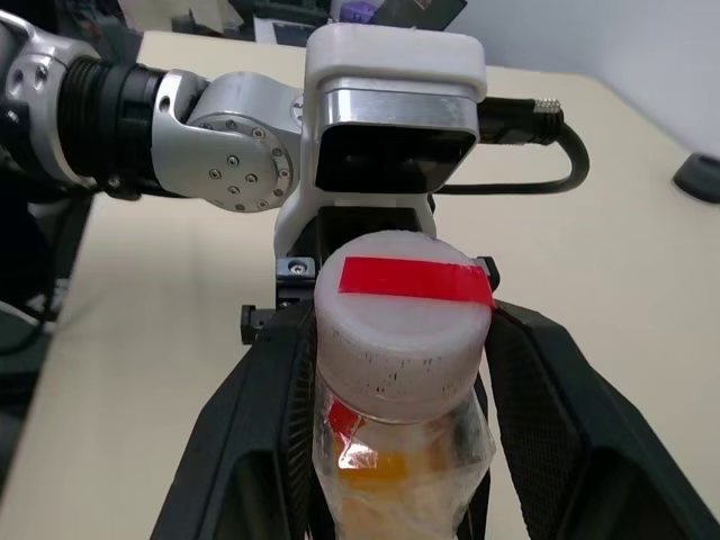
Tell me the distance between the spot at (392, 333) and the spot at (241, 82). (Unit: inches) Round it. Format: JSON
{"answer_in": 6}
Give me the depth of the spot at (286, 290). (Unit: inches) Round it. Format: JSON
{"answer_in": 6}
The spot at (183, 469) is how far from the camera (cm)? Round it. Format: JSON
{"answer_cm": 6}
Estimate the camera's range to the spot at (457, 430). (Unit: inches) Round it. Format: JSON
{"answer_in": 4}
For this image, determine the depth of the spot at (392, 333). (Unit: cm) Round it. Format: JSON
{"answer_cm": 8}
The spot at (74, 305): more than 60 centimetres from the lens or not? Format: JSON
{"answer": false}
